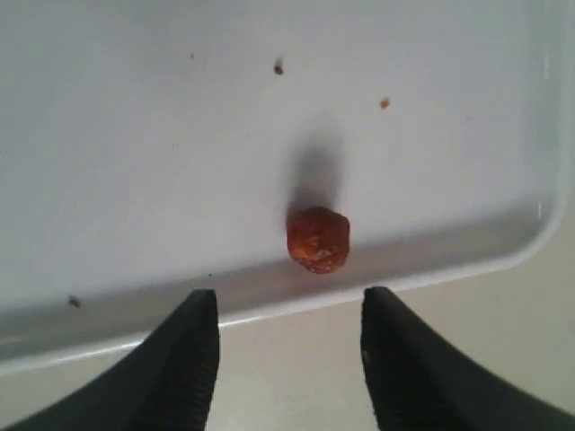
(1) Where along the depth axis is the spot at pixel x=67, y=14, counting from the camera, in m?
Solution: 0.141 m
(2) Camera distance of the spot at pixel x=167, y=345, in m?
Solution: 0.086 m
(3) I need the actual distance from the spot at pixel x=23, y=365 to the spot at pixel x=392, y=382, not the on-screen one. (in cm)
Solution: 14.6 cm
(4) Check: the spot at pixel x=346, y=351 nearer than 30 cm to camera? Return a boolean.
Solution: true
